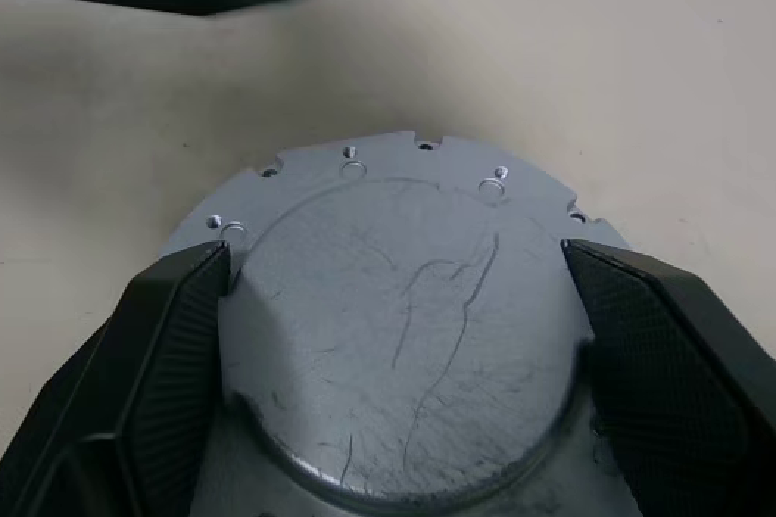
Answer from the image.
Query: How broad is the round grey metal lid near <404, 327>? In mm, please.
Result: I'd say 56 mm.
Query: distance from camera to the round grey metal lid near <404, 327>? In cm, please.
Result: The depth is 8.7 cm.
